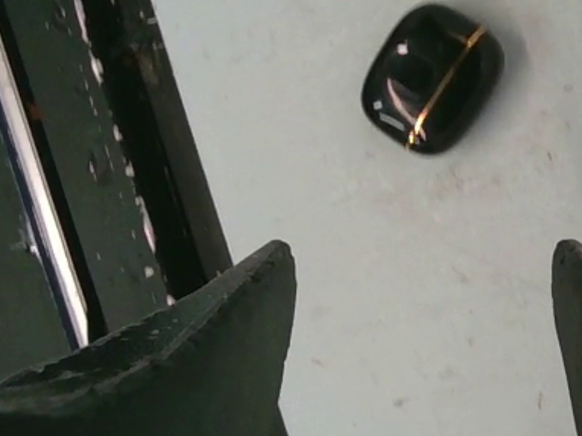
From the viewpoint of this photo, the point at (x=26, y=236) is 34.0 centimeters away.
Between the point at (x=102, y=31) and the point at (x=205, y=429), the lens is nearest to the point at (x=205, y=429).
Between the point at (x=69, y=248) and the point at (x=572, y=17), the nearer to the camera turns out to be the point at (x=572, y=17).
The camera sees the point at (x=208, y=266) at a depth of 31.1 centimeters.
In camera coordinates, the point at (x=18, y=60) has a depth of 33.1 centimeters.
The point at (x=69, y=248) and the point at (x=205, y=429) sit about 25.5 centimeters from each other.
